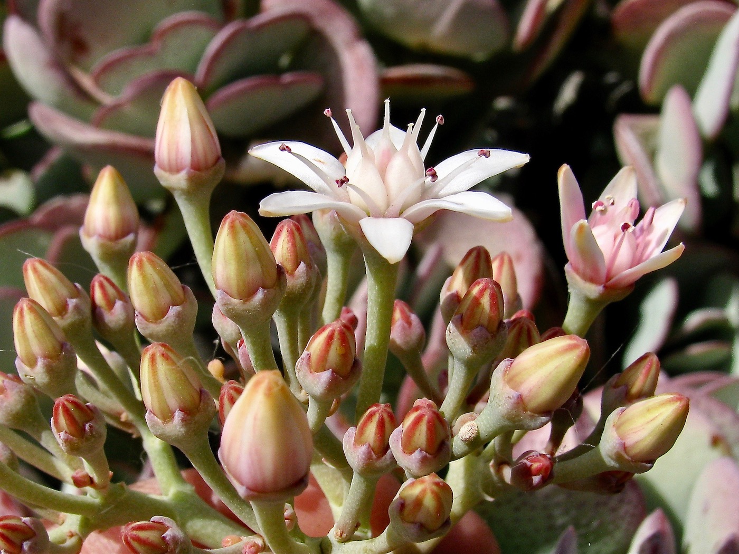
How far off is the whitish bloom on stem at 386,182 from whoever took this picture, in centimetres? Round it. 5
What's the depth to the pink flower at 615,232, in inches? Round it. 2
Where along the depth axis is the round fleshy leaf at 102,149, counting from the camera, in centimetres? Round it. 7
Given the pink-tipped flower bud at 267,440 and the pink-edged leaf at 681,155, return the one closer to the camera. pink-tipped flower bud
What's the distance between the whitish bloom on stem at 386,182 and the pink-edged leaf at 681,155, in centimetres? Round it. 3
